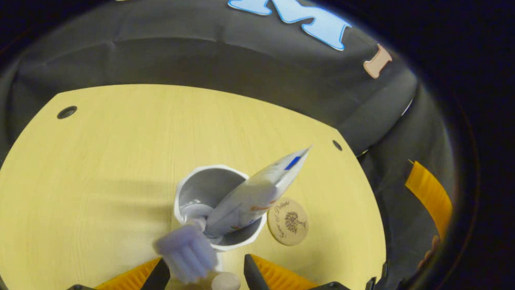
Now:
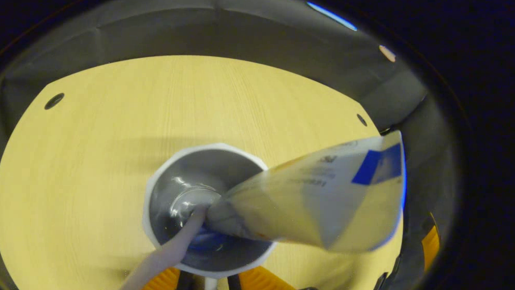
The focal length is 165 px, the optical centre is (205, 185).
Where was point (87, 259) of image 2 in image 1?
[87, 261]
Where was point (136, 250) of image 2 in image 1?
[138, 253]
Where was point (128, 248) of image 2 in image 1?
[130, 251]
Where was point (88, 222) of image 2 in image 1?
[92, 226]
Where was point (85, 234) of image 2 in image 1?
[88, 237]
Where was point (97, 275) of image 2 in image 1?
[96, 277]
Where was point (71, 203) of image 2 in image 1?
[76, 207]
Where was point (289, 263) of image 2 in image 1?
hidden
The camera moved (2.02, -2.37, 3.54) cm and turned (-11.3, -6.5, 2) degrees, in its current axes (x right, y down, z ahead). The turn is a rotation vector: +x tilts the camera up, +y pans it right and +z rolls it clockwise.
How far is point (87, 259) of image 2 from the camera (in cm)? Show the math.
Same point in image 1: (87, 261)
Lens distortion: too large to triangulate
Depth by eye: about 14.6 cm
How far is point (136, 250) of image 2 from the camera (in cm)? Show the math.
Same point in image 1: (138, 253)
Lens distortion: too large to triangulate
Depth by eye: about 16.2 cm
